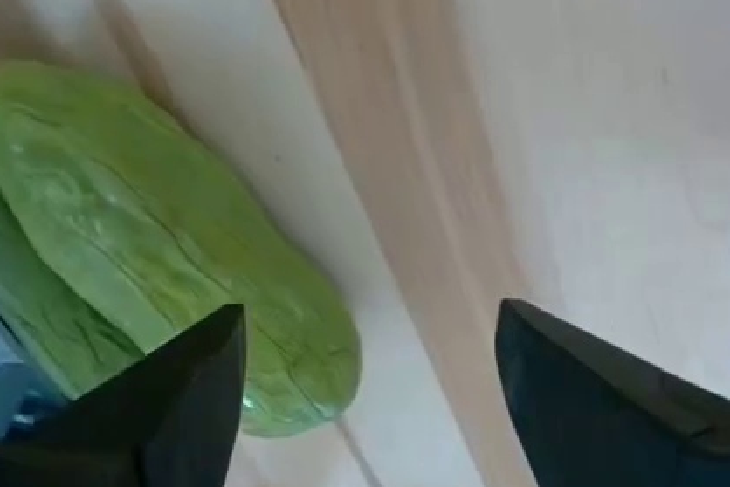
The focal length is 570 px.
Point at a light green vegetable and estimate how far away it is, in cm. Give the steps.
Pixel: (147, 226)
Endpoints: (82, 294), (209, 152)
Span in the image = √((209 - 82)² + (294 - 152)²) = 191 px
Real span ≈ 4.6 cm
Depth = focal length × real span / span in the image = 570 × 4.6 / 191 = 13.7 cm
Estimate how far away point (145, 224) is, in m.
0.128
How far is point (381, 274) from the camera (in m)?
0.161
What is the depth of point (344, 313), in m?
0.155
